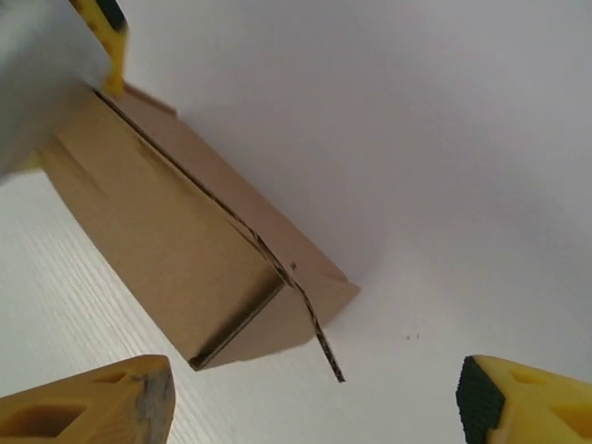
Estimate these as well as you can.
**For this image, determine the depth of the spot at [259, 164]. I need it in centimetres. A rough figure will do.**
26 cm

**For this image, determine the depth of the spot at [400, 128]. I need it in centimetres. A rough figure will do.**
26 cm

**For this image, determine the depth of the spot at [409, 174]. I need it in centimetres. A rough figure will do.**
25 cm

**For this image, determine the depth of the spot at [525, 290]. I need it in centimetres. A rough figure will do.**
23 cm

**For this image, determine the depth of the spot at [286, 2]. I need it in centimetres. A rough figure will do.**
28 cm

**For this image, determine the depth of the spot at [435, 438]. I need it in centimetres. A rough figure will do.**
23 cm

